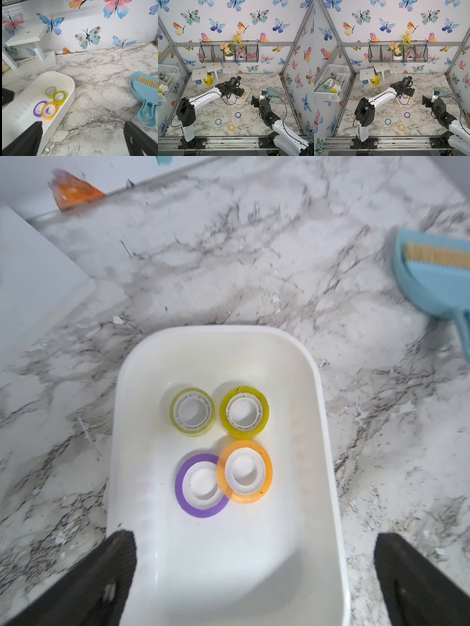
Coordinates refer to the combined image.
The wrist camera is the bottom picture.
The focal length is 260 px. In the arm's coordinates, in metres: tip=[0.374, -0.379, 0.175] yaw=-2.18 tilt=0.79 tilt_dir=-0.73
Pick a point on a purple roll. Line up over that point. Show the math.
Purple roll: pixel (200, 485)
Going straight down, the gripper lands at: (235, 510)
Offset right in the picture ≈ -0.032 m
Offset up in the picture ≈ 0.020 m
Picture right, in the arm's axes = (cos(yaw), sin(yaw)) = (cos(-2.18), sin(-2.18)) = (-0.572, -0.820)
Picture up, in the arm's axes = (-sin(yaw), cos(yaw)) = (0.820, -0.572)
Move = offset right × picture right + offset up × picture up = -0.032 × (-0.572, -0.820) + 0.020 × (0.820, -0.572) = (0.035, 0.015) m
Target = tip + move = (0.374, -0.379) + (0.035, 0.015) = (0.409, -0.364) m
Length of the move = √(0.035² + 0.015²) = 0.038 m
Lined up before moving (within 0.02 m)? 0.038 ≥ 0.02, so no
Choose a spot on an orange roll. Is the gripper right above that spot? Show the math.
Orange roll: pixel (245, 472)
Going straight down, the gripper lands at: (235, 510)
Offset right in the picture ≈ 0.008 m
Offset up in the picture ≈ 0.032 m
Picture right, in the arm's axes = (cos(yaw), sin(yaw)) = (cos(-2.18), sin(-2.18)) = (-0.572, -0.820)
Picture up, in the arm's axes = (-sin(yaw), cos(yaw)) = (0.820, -0.572)
Move = offset right × picture right + offset up × picture up = 0.008 × (-0.572, -0.820) + 0.032 × (0.820, -0.572) = (0.022, -0.025) m
Target = tip + move = (0.374, -0.379) + (0.022, -0.025) = (0.396, -0.404) m
Length of the move = √(0.022² + (-0.025)²) = 0.033 m
Lined up (within 0.02 m)? 0.033 ≥ 0.02, so no
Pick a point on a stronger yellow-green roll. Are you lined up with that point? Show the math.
Stronger yellow-green roll: pixel (243, 411)
Going straight down, the gripper lands at: (235, 510)
Offset right in the picture ≈ 0.007 m
Offset up in the picture ≈ 0.085 m
Picture right, in the arm's axes = (cos(yaw), sin(yaw)) = (cos(-2.18), sin(-2.18)) = (-0.572, -0.820)
Picture up, in the arm's axes = (-sin(yaw), cos(yaw)) = (0.820, -0.572)
Move = offset right × picture right + offset up × picture up = 0.007 × (-0.572, -0.820) + 0.085 × (0.820, -0.572) = (0.066, -0.054) m
Target = tip + move = (0.374, -0.379) + (0.066, -0.054) = (0.440, -0.433) m
Length of the move = √(0.066² + (-0.054)²) = 0.085 m
Lined up (within 0.02 m)? 0.085 ≥ 0.02, so no
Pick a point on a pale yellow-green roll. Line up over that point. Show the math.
Pale yellow-green roll: pixel (193, 411)
Going straight down, the gripper lands at: (235, 510)
Offset right in the picture ≈ -0.042 m
Offset up in the picture ≈ 0.083 m
Picture right, in the arm's axes = (cos(yaw), sin(yaw)) = (cos(-2.18), sin(-2.18)) = (-0.572, -0.820)
Picture up, in the arm's axes = (-sin(yaw), cos(yaw)) = (0.820, -0.572)
Move = offset right × picture right + offset up × picture up = -0.042 × (-0.572, -0.820) + 0.083 × (0.820, -0.572) = (0.092, -0.013) m
Target = tip + move = (0.374, -0.379) + (0.092, -0.013) = (0.466, -0.392) m
Length of the move = √(0.092² + (-0.013)²) = 0.093 m
Lined up before moving (within 0.02 m)? 0.093 ≥ 0.02, so no
